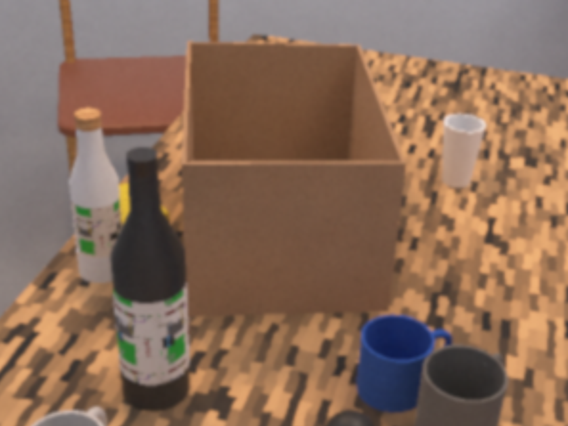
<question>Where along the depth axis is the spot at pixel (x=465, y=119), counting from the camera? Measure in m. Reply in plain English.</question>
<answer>Its depth is about 1.43 meters.</answer>
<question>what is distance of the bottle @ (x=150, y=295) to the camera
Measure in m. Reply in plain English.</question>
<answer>Its depth is about 0.91 meters.</answer>
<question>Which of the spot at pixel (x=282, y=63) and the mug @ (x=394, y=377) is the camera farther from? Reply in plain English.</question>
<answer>Farther: the spot at pixel (x=282, y=63)</answer>
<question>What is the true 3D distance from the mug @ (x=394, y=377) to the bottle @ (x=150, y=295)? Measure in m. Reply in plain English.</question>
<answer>~0.28 meters</answer>
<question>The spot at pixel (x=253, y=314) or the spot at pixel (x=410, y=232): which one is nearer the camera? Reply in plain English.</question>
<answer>The spot at pixel (x=253, y=314) is closer.</answer>
